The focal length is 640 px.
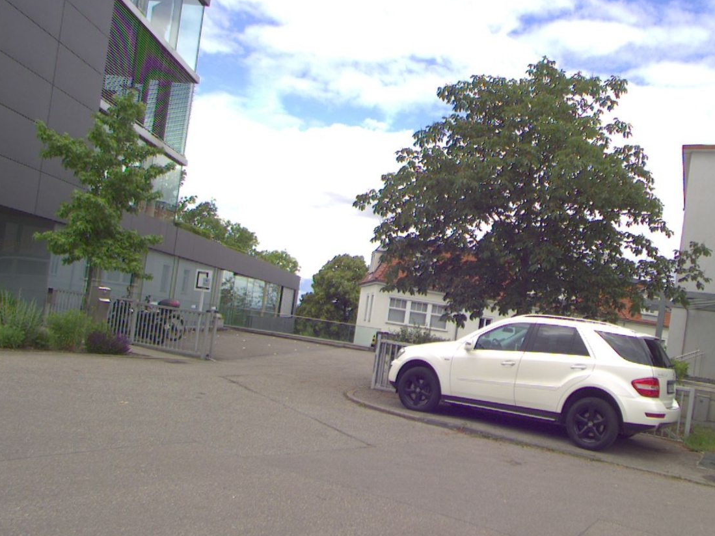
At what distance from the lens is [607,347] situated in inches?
349

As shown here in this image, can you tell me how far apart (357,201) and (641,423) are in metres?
9.02

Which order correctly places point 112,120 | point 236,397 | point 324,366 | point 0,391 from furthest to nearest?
point 324,366 > point 112,120 > point 236,397 > point 0,391

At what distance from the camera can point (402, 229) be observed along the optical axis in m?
15.3

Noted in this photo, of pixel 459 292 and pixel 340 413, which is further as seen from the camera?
pixel 459 292

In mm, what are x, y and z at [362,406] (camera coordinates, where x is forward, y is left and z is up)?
(10678, -107, -2228)

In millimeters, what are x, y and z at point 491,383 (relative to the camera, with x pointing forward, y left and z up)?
(9660, -2080, -1719)

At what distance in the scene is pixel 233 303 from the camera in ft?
115

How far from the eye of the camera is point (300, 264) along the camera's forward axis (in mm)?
76447

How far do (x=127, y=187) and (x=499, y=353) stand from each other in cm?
837

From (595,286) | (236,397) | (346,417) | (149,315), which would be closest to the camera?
(346,417)

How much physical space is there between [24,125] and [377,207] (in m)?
8.59

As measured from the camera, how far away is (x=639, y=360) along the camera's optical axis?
32.5ft

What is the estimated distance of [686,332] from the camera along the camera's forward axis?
2290 centimetres

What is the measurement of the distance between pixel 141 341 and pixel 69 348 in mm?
3442

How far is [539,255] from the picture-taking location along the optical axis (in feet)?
39.1

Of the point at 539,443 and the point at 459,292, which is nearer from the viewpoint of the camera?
the point at 539,443

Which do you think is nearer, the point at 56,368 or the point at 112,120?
the point at 56,368

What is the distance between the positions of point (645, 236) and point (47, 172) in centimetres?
1469

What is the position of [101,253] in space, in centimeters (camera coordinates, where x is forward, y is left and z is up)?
(1392, 521, 25)

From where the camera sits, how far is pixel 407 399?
411 inches

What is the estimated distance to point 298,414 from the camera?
9159 millimetres

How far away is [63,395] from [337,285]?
6332 centimetres
